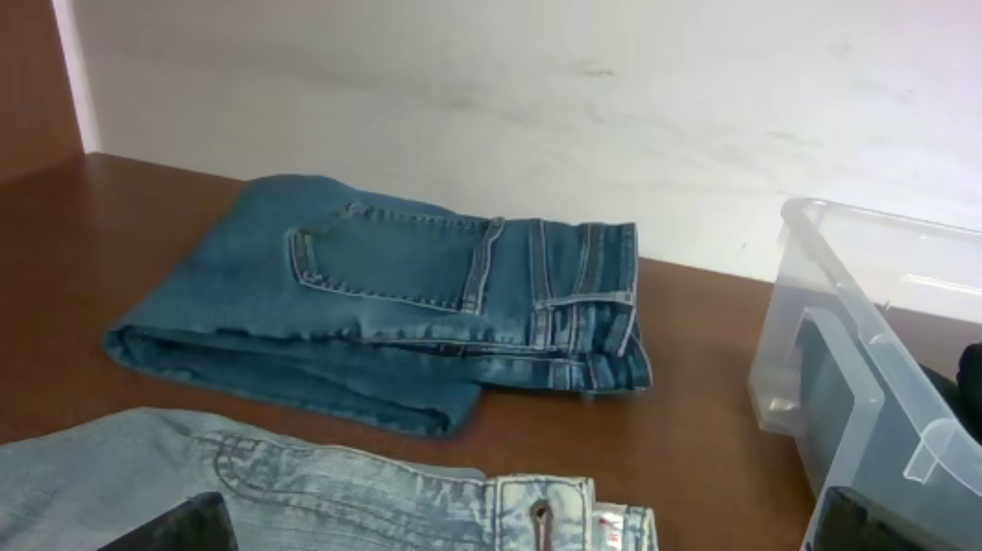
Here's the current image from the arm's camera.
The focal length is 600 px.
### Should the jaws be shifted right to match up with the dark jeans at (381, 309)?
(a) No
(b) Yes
a

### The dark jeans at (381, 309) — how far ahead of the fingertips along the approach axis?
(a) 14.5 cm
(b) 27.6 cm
b

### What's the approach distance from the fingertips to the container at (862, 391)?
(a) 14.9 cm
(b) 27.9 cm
a

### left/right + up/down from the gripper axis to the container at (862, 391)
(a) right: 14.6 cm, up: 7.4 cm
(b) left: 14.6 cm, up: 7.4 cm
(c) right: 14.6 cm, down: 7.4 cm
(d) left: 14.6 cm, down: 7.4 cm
c

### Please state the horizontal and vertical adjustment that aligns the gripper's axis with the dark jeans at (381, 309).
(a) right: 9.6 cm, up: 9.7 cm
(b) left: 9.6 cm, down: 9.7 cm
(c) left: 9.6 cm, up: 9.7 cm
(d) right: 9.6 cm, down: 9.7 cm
b

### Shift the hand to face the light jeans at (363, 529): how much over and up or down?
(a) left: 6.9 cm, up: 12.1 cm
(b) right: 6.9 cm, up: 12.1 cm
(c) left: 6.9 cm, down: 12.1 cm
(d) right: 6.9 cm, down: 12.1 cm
c

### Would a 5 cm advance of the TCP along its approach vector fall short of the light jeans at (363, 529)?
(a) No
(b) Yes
b

